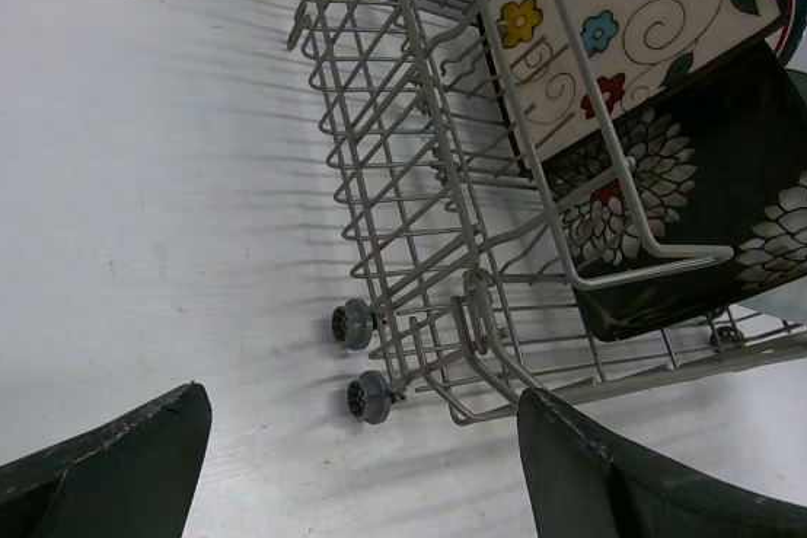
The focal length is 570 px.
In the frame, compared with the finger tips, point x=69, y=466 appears lower.
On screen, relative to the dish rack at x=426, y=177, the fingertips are lower.
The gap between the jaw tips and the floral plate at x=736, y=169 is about 0.415 m.
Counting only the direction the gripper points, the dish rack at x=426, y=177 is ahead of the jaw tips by 0.327 m.
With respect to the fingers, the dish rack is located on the right.
